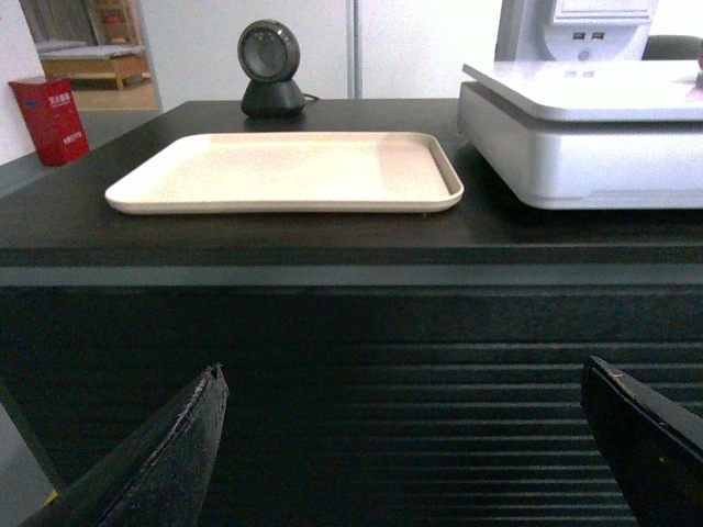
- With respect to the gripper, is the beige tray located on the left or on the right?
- left
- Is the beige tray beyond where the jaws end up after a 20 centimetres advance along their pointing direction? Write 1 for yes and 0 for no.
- 1
